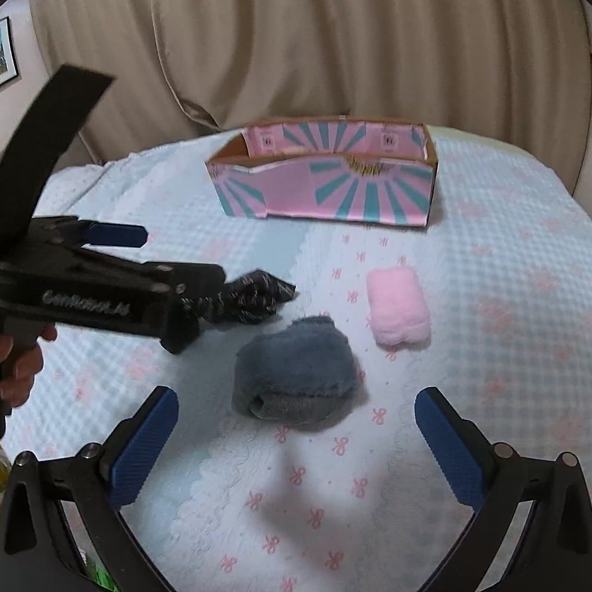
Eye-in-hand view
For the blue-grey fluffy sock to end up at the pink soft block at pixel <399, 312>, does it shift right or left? right
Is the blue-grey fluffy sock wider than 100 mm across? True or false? false
